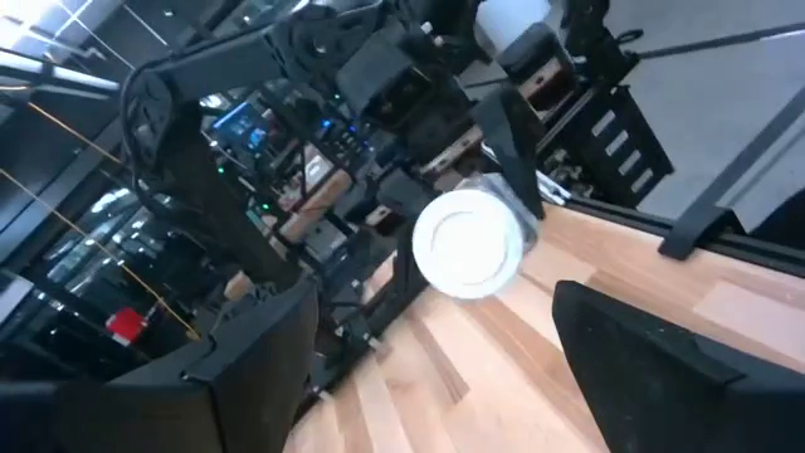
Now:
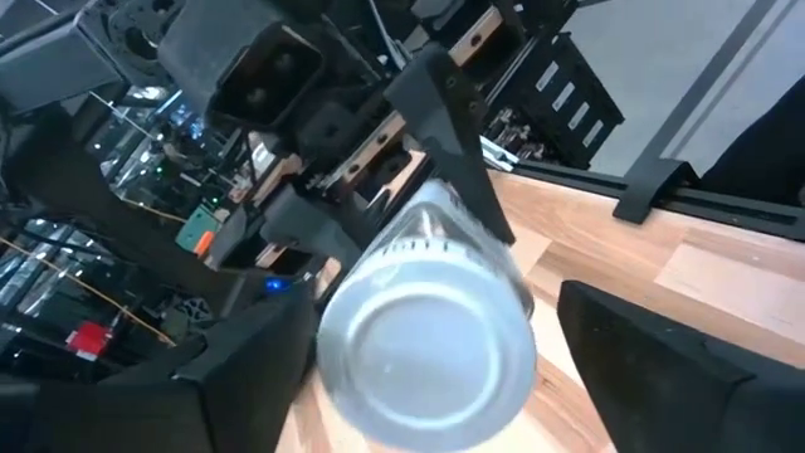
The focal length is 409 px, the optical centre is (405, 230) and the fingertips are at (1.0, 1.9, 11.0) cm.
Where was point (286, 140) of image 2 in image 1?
[399, 137]
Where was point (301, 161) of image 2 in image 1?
[407, 153]
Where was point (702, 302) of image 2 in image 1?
[732, 330]
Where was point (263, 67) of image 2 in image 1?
[395, 90]
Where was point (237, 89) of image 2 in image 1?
[378, 102]
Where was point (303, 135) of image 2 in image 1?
[412, 135]
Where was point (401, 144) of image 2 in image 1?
[479, 150]
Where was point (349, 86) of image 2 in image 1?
[446, 106]
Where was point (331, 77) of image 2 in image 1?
[436, 99]
